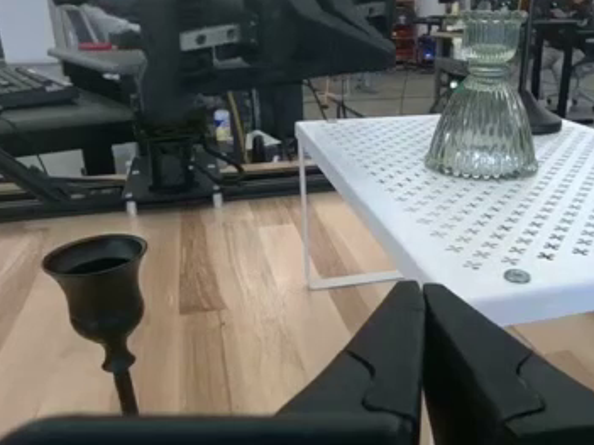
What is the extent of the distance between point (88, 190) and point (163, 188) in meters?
0.10

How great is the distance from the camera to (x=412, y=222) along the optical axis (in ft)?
0.80

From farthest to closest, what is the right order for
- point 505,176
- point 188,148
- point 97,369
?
point 188,148
point 97,369
point 505,176

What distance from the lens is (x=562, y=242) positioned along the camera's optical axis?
0.707ft

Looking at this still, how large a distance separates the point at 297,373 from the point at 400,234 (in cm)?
19.7

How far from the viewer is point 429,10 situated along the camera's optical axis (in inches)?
147.76

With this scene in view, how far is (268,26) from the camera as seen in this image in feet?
1.03

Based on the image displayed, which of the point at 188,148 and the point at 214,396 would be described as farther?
the point at 188,148

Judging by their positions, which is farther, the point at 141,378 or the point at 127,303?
the point at 141,378

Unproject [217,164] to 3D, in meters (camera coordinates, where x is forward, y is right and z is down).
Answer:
(0.775, -0.106, -0.079)

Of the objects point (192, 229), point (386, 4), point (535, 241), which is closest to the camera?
point (535, 241)

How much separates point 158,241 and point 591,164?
0.46m

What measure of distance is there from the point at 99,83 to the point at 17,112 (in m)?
0.19

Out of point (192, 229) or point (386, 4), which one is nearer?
point (386, 4)

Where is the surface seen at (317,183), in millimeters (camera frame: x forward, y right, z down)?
(770, 30, -54)

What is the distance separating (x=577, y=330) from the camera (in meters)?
0.41

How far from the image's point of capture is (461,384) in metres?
0.07

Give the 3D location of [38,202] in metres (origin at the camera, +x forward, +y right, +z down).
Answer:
(0.723, -0.315, -0.025)

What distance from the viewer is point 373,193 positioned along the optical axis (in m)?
0.28

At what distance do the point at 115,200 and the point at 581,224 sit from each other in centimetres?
60.6

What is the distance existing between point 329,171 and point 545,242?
0.16 m

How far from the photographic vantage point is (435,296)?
9.4cm

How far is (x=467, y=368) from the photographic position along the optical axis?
0.226 feet
